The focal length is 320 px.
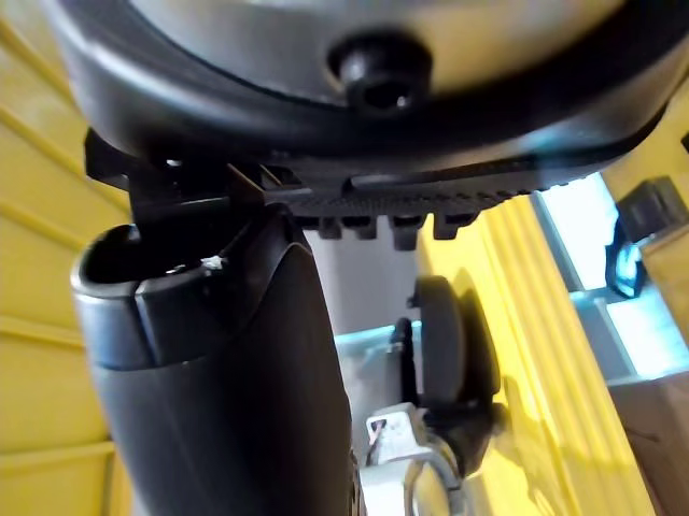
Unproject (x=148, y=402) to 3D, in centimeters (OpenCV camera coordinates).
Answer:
(-3.5, 2.4, 5.6)

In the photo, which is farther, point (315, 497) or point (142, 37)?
point (315, 497)

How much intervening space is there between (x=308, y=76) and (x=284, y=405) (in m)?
0.060

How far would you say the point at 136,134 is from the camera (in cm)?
6.0

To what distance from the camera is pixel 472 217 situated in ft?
0.313

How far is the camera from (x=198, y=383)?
54 mm

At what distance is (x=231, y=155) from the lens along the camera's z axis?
6.1 cm

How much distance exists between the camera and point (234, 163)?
0.063 meters

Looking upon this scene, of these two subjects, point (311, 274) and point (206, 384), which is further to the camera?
point (311, 274)

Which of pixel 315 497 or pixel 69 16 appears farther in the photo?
pixel 315 497

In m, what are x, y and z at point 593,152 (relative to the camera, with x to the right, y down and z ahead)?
(0.047, -0.022, 0.064)

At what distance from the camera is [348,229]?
102mm

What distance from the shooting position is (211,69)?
0.056m

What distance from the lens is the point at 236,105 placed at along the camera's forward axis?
56mm

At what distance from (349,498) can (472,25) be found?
10.8 cm

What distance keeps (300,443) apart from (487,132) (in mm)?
71

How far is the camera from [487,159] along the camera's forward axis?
63 millimetres

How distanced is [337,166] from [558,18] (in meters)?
0.040

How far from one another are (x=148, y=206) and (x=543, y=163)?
0.077 meters

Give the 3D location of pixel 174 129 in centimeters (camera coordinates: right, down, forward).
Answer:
(-3.2, -2.4, 5.8)

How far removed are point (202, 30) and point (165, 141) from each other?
0.021 metres
